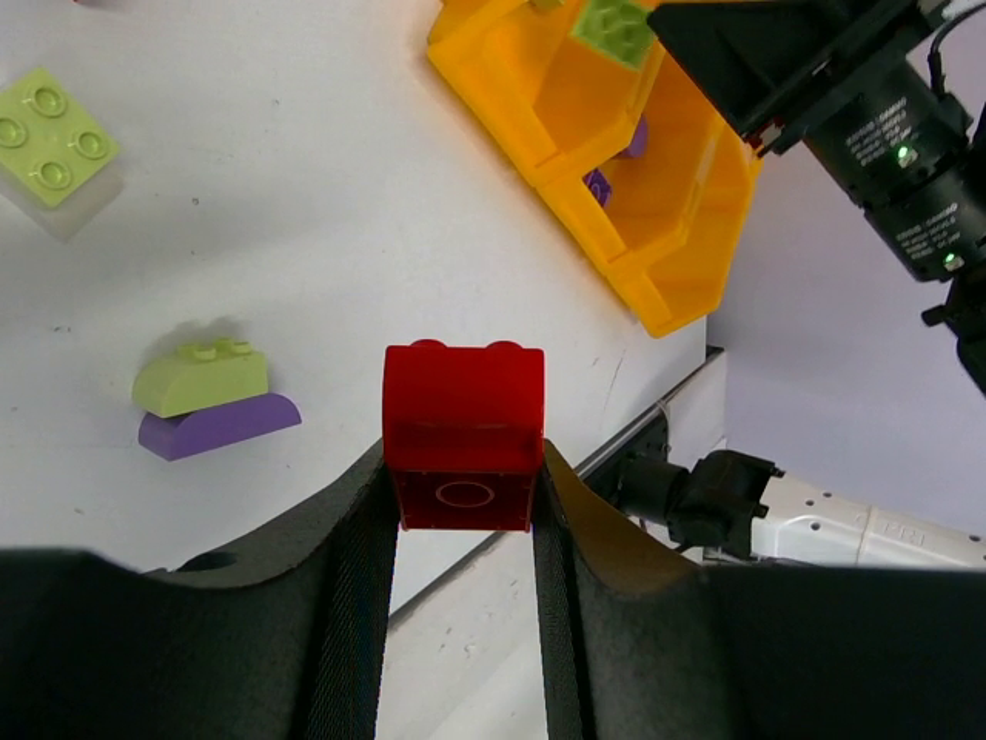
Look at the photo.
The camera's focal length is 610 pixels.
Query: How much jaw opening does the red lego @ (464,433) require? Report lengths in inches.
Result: around 1.2 inches
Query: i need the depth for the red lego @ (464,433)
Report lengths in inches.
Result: around 4.6 inches
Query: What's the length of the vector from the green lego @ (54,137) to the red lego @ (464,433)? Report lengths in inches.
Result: around 7.1 inches
